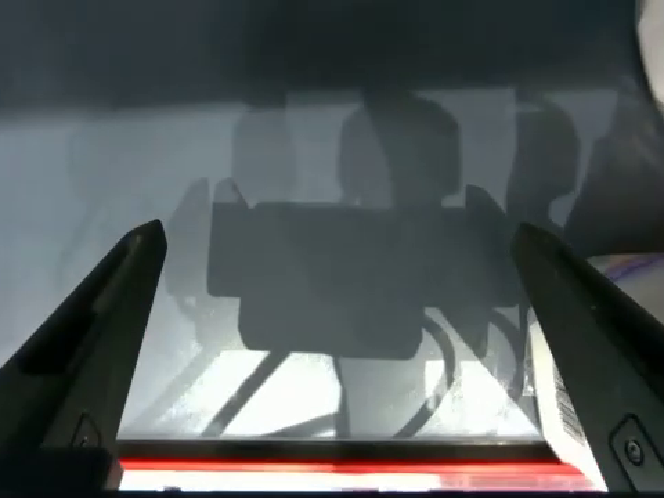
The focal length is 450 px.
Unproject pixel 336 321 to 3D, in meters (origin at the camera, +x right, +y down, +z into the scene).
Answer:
(0.002, 0.028, 0.175)

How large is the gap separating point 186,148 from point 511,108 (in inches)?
4.97

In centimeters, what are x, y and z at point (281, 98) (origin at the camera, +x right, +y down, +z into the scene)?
(-2.0, -5.8, 17.6)

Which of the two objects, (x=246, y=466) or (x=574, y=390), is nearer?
(x=574, y=390)

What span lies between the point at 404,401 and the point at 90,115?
0.167 metres

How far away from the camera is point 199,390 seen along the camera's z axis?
0.563 feet

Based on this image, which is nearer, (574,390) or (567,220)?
(574,390)

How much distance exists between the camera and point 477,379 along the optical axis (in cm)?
17.3

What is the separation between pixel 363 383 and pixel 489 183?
9.1 cm

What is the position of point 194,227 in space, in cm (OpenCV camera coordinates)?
(-5.4, -0.8, 17.5)

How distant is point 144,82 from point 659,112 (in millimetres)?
198

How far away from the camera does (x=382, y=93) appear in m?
0.176

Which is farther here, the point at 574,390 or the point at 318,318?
the point at 318,318

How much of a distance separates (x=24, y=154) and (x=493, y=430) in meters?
0.213

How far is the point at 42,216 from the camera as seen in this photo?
0.572 feet

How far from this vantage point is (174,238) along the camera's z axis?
0.571ft

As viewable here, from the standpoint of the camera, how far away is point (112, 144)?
0.575ft

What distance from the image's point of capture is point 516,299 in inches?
6.90

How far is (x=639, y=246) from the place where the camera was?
0.176 metres

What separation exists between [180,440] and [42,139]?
5.20 inches

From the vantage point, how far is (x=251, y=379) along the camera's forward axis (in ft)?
0.566
